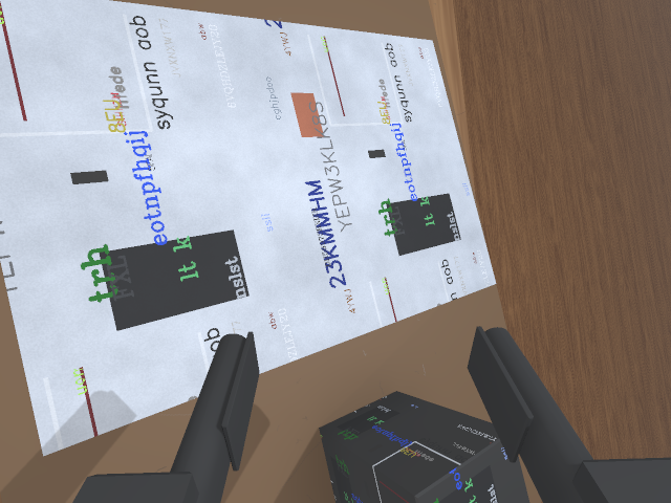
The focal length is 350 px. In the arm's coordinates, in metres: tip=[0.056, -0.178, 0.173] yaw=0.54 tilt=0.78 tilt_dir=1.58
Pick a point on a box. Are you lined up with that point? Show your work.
Box: pixel (418, 456)
Where the gripper would land if lowered straight down: (270, 331)
Error right in the image ≈ 0.046 m
Error up in the image ≈ -0.052 m
Image right, in the arm's axes = (cos(yaw), sin(yaw)) = (cos(0.54), sin(0.54)) = (0.858, 0.514)
Image up, in the arm's axes = (-sin(yaw), cos(yaw)) = (-0.514, 0.858)
Move = error right × image right + error up × image up = 0.046 × (0.858, 0.514) + (-0.052) × (-0.514, 0.858) = (0.066, -0.021) m
Target = tip + move = (0.056, -0.178) + (0.066, -0.021) = (0.122, -0.199) m
Distance to move = √(0.066² + (-0.021)²) = 0.069 m
Lined up (within 0.02 m)? 0.069 ≥ 0.02, so no
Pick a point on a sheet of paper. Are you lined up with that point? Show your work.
Sheet of paper: pixel (214, 198)
Where the gripper would land if lowered straight down: (270, 331)
Error right in the image ≈ -0.033 m
Error up in the image ≈ 0.073 m
Image right, in the arm's axes = (cos(yaw), sin(yaw)) = (cos(0.54), sin(0.54)) = (0.858, 0.514)
Image up, in the arm's axes = (-sin(yaw), cos(yaw)) = (-0.514, 0.858)
Move = error right × image right + error up × image up = -0.033 × (0.858, 0.514) + 0.073 × (-0.514, 0.858) = (-0.066, 0.046) m
Target = tip + move = (0.056, -0.178) + (-0.066, 0.046) = (-0.010, -0.132) m
Distance to move = √((-0.066)² + 0.046²) = 0.080 m
Lined up (within 0.02 m)? 0.080 ≥ 0.02, so no
